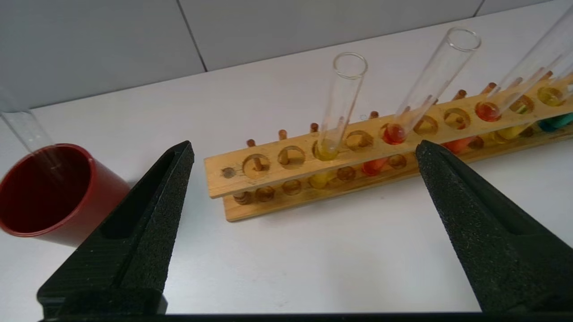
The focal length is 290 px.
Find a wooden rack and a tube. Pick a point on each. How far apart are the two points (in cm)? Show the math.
Wooden rack: at (249, 170), depth ≈ 24.5 cm
Tube: at (460, 43), depth ≈ 15.6 cm
Gap across the image ≈ 14.5 cm
Depth gap = 24.5 - 15.6 = 8.9 cm
Distance = √(gap across the image² + depth gap²) = √(14.5² + 8.9²) = 17.0 cm
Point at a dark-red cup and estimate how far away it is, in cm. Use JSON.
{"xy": [54, 210], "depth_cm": 28.5}
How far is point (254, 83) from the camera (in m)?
0.40
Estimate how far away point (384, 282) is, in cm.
27.4
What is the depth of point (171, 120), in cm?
37.8
